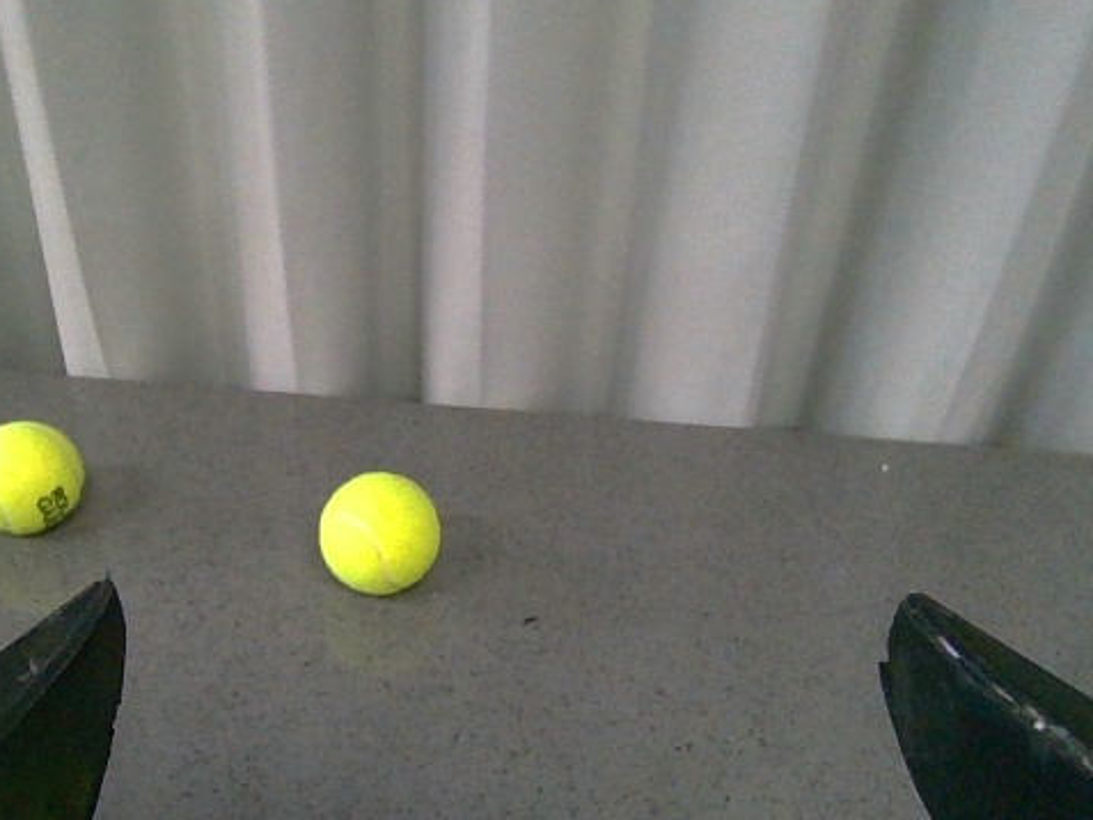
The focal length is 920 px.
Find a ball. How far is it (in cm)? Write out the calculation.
Pixel: (381, 523)
Endpoints: (379, 472), (379, 594)
Span in pixels = 594 - 472 = 122 px
Actual span: about 6.8 cm
Distance from the camera = focal length * actual span / span in pixels = 920 * 6.8 / 122 = 51.3 cm
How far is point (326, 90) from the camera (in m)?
0.617
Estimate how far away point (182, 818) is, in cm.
39.9
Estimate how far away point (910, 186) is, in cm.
61.2
